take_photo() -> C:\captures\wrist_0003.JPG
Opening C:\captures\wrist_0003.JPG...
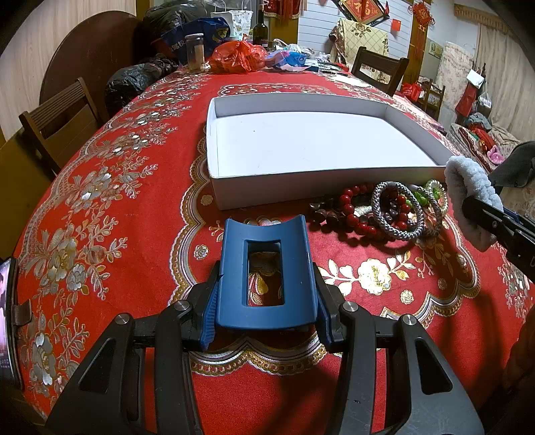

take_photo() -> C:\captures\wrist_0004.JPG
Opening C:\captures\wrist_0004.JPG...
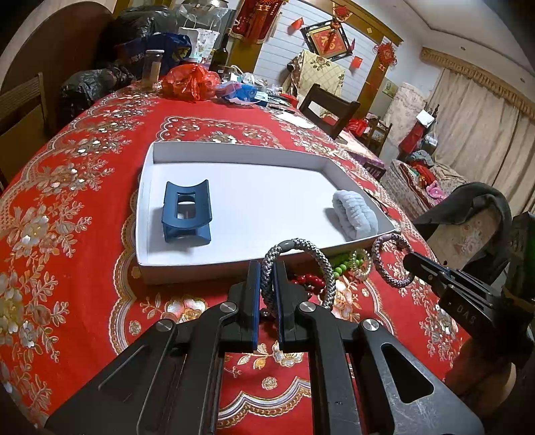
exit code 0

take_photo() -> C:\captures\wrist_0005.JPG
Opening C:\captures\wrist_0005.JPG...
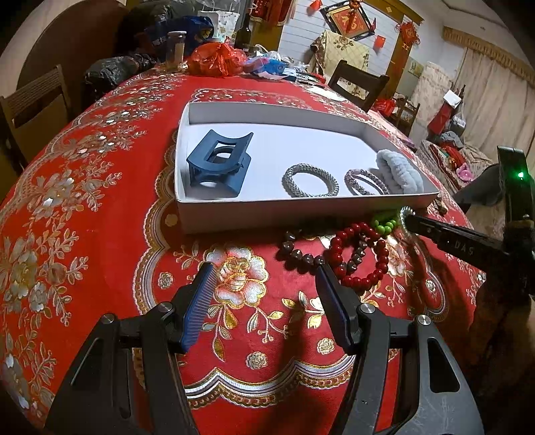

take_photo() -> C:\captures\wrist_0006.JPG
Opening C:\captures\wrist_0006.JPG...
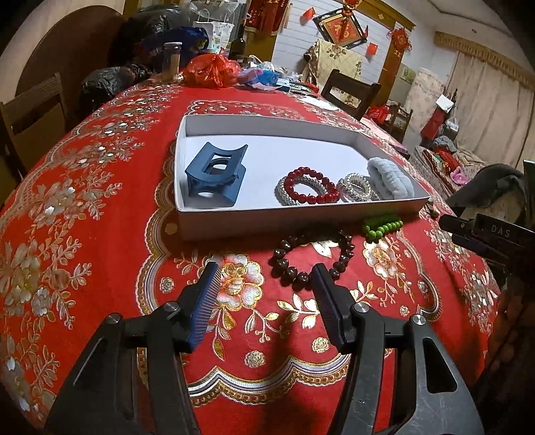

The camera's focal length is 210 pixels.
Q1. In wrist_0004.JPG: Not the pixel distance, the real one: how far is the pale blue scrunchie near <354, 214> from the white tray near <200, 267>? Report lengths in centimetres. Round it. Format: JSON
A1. {"estimate_cm": 22}

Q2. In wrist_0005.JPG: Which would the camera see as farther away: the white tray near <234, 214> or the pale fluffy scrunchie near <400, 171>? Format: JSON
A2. {"estimate": "pale fluffy scrunchie"}

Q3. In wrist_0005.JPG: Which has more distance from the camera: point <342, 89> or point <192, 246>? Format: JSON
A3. {"estimate": "point <342, 89>"}

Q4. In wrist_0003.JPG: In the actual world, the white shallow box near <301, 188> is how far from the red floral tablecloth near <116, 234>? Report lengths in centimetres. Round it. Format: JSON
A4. {"estimate_cm": 16}

